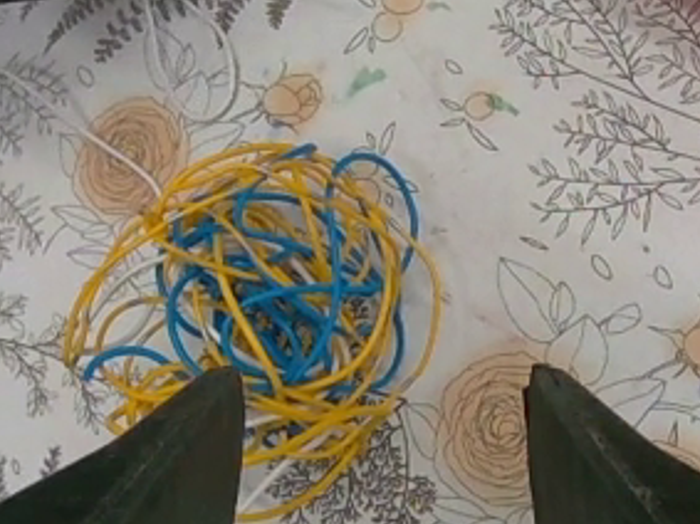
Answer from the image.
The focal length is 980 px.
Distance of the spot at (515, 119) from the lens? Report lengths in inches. 10.4 inches
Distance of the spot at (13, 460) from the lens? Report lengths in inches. 11.8 inches
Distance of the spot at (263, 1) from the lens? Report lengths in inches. 12.0 inches
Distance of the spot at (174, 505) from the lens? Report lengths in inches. 4.1 inches
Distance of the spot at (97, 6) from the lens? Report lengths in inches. 12.9 inches
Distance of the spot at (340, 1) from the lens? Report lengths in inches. 11.5 inches
